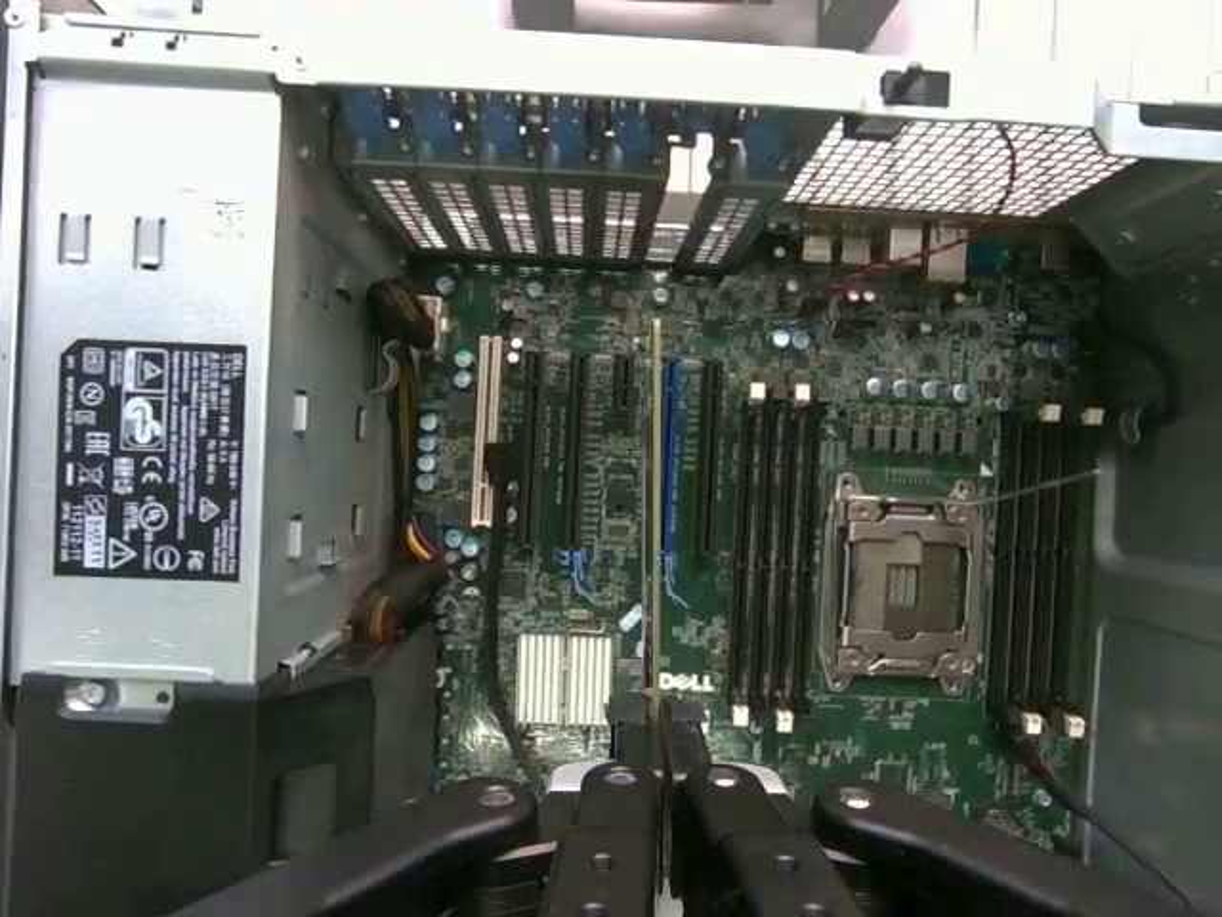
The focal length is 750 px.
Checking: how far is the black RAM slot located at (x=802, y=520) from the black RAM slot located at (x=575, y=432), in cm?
Straight line: 11.3 cm.
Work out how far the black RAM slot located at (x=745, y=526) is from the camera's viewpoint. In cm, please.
It's roughly 35.0 cm from the lens.
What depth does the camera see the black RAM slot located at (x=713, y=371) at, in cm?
Depth: 34.6 cm.
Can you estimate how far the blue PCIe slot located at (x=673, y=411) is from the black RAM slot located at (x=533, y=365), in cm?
Just about 6.7 cm.
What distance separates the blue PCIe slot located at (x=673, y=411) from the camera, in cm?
Close to 34.6 cm.
